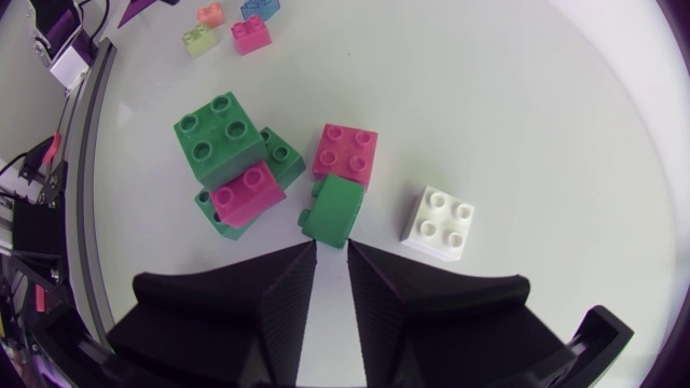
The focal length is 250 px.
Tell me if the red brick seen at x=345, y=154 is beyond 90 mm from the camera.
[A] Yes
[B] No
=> [A]
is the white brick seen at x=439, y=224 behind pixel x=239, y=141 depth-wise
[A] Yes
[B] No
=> [A]
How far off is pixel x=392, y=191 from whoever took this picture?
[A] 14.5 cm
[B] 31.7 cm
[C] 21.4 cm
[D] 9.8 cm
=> [A]
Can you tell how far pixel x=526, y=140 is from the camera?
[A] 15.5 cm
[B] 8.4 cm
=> [A]
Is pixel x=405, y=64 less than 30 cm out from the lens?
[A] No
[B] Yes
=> [B]
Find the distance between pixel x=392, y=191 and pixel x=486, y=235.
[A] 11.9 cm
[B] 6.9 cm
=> [B]
